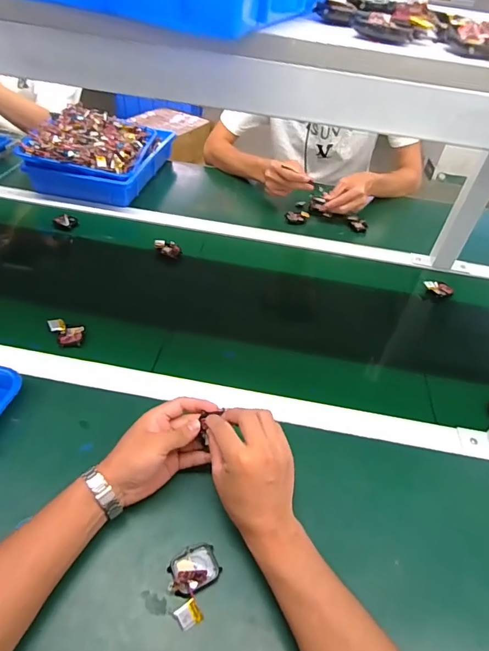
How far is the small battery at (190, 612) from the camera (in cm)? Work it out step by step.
Edge pixels: (177, 621), (199, 608)
Real span ≈ 2.4 cm
Span in the image = √((199 - 177)² + (621 - 608)²) = 26 px
Focal length ≈ 410 px
Distance from the camera = focal length × real span / span in the image = 410 × 2.4 / 26 = 37.8 cm
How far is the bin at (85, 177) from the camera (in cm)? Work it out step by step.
Edge pixels: (15, 151), (174, 138)
Real span ≈ 38.7 cm
Span in the image = √((174 - 15)² + (151 - 138)²) = 160 px
Distance from the camera = focal length × real span / span in the image = 410 × 38.7 / 160 = 99.2 cm
